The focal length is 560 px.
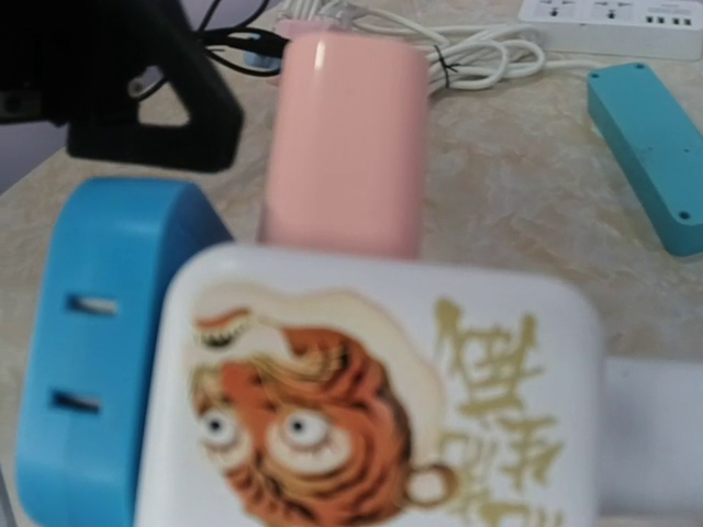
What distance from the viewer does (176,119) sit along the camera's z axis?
0.56 metres

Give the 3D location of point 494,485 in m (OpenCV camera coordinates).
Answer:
(0.017, 0.025, 0.059)

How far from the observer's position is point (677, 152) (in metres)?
0.32

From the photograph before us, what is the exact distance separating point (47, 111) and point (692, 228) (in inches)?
12.57

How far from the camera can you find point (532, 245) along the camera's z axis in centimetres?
34.5

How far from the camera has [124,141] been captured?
0.14 metres

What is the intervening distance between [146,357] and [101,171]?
0.54m

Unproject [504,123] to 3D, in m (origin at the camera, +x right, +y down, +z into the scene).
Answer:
(0.123, -0.109, 0.420)

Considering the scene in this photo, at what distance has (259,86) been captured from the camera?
21.78 inches

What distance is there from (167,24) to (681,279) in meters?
0.31

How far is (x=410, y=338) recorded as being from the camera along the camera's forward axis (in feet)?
0.21

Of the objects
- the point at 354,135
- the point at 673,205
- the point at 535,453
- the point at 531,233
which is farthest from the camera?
the point at 531,233

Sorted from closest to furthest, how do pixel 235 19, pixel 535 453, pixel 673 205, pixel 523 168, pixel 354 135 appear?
pixel 535 453 → pixel 354 135 → pixel 673 205 → pixel 523 168 → pixel 235 19

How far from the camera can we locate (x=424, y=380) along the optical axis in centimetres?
6.1

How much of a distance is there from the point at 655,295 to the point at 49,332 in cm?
31.8

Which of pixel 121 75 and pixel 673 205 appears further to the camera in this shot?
pixel 673 205

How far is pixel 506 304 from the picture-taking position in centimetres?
6.4

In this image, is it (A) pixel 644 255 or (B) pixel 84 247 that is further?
(A) pixel 644 255

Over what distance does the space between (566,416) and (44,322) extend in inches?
2.62

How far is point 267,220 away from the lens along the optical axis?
87 millimetres

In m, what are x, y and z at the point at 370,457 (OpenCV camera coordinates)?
(0.003, 0.021, 0.059)

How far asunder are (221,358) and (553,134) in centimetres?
39.2

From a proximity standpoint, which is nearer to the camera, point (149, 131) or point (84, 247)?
point (84, 247)
